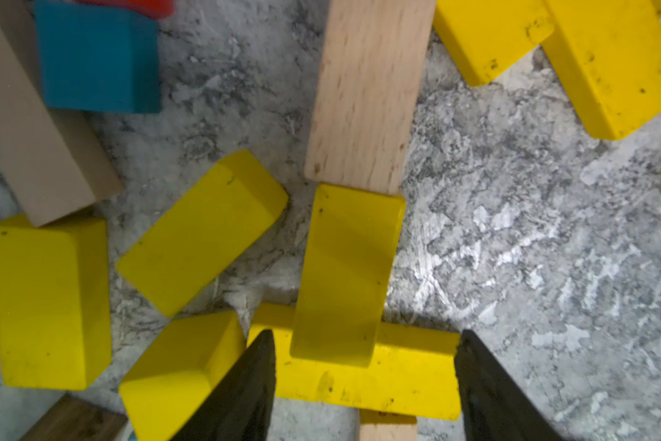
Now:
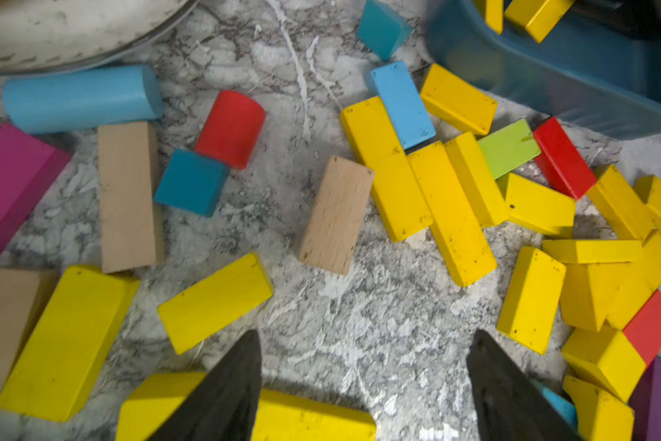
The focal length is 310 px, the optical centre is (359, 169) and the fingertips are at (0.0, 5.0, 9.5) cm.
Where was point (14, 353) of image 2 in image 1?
out of view
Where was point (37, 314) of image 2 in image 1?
out of view
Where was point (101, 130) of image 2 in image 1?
out of view
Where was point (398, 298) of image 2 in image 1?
[489, 176]
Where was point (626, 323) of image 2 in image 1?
out of view
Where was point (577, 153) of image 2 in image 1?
out of view
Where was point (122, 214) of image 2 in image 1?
[13, 139]
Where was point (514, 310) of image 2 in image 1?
out of view
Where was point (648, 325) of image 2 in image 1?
out of view
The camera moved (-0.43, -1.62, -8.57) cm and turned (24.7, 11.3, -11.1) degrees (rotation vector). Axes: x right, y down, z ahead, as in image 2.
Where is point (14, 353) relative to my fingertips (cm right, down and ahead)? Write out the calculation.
In image 1: out of view, so can't triangulate
Depth by eye ≈ 14.4 cm
Right of the camera ≈ -16.1 cm
Down from the camera ≈ 8.0 cm
Offset = (right, down, depth) - fingertips = (-16.1, 8.0, 14.4) - (0.0, 5.0, 9.5) = (-16.1, 3.0, 4.9) cm
Would closing now pinch that exact spot? no
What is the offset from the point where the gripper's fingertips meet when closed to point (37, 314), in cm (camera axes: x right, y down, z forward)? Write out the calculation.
In image 1: out of view, so can't triangulate
Depth by eye ≈ 15.2 cm
Right of the camera ≈ -15.9 cm
Down from the camera ≈ 6.7 cm
Offset = (right, down, depth) - fingertips = (-15.9, 6.7, 15.2) - (0.0, 5.0, 9.5) = (-15.9, 1.7, 5.7) cm
Would closing now pinch that exact spot? no
